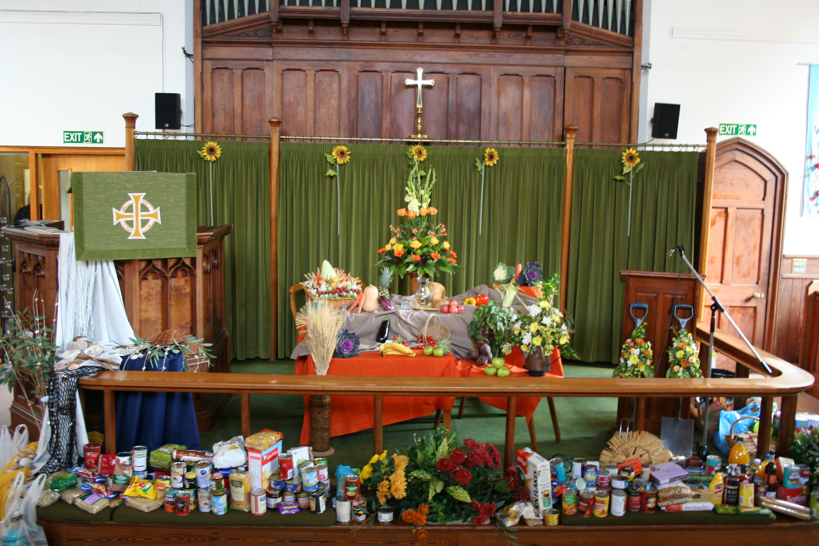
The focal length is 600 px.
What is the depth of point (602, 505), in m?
2.613
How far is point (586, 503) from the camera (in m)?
2.625
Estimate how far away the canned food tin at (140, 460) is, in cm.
269.5
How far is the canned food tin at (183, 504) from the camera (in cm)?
256.2
